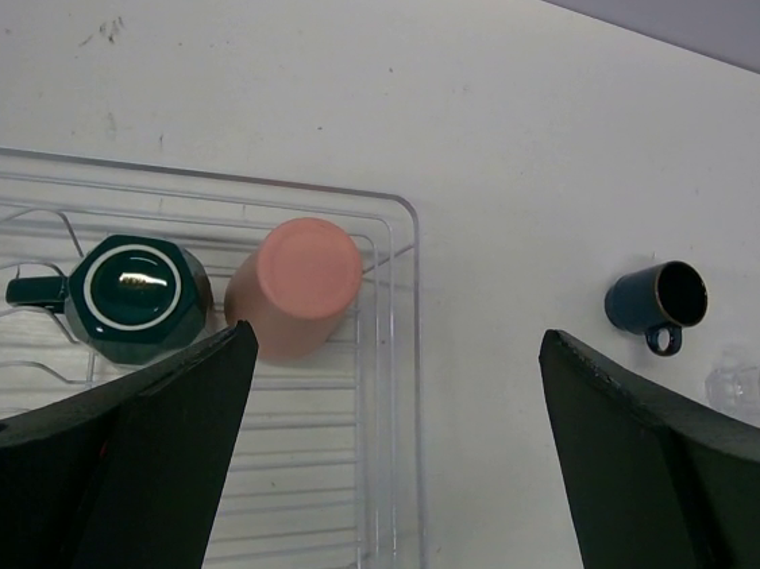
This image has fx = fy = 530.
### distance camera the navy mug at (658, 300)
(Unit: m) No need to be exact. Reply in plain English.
The distance between the lens and the navy mug at (658, 300) is 0.48 m.

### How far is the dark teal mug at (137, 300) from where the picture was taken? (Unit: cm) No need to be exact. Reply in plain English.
Seen from the camera, the dark teal mug at (137, 300) lies at a depth of 28 cm.

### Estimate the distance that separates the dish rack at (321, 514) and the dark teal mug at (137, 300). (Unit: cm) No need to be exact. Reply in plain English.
Measured in 3D, the distance from the dish rack at (321, 514) to the dark teal mug at (137, 300) is 23 cm.

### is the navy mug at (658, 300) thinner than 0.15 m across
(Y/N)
Y.

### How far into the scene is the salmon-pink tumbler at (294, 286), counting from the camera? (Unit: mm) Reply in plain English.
In camera coordinates, the salmon-pink tumbler at (294, 286) has a depth of 294 mm.

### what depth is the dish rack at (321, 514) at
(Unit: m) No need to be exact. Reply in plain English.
Measured from the camera, the dish rack at (321, 514) is 0.41 m away.

